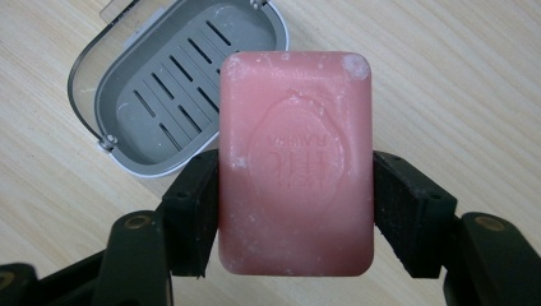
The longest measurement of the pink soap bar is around 70 mm.
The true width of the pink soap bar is 48 mm.
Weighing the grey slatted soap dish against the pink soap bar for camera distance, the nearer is the pink soap bar.
